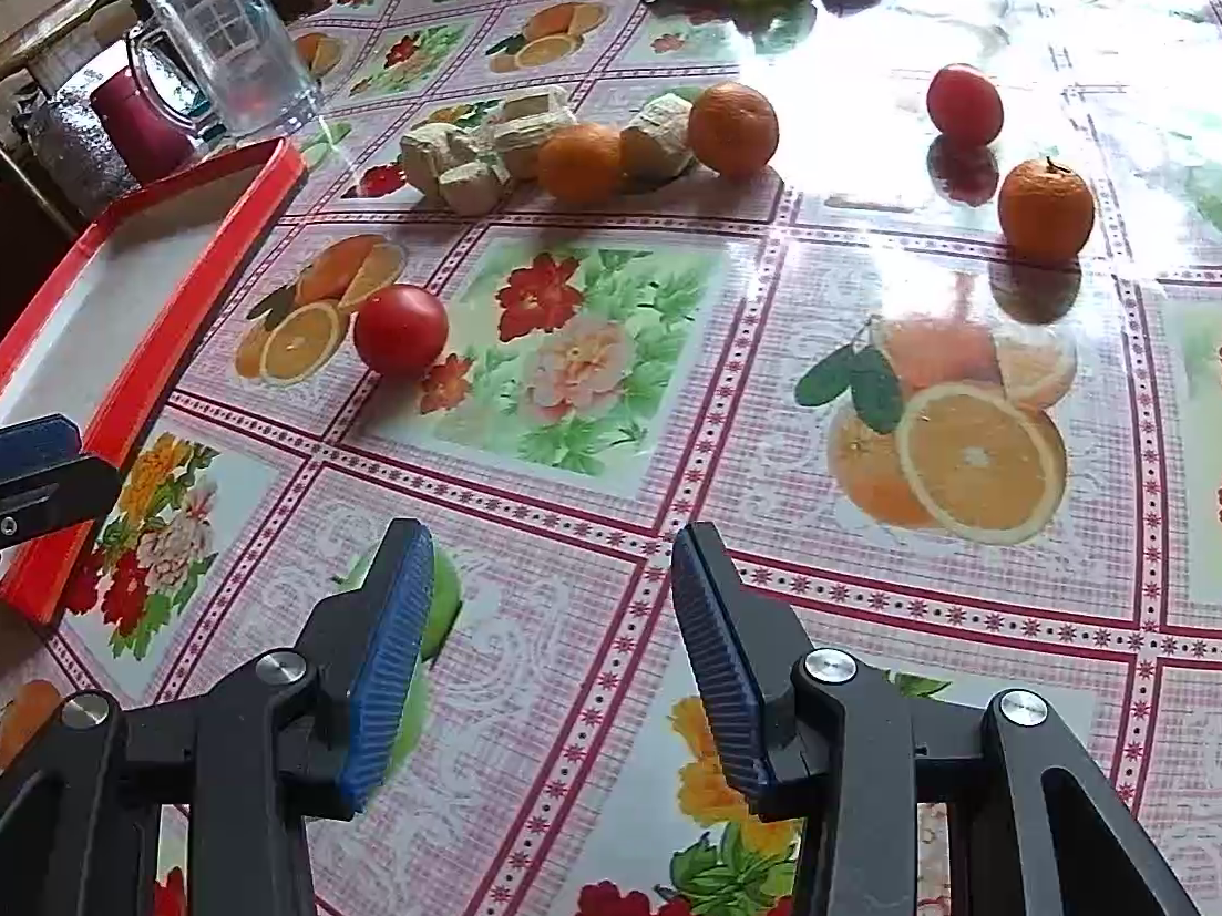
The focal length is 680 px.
- The tray at x=99, y=341 is the target. Which way does the red tomato at x=401, y=326 have to move in the image to reach it, right or left?
(a) right
(b) left
- b
- Does the red tomato at x=401, y=326 measure wider than 80 millimetres?
(a) Yes
(b) No
- b
- What is the depth of the tray at x=99, y=341 relative to the red tomato at x=401, y=326, as seen from the camera: closer or farther?
(a) farther
(b) closer
- a
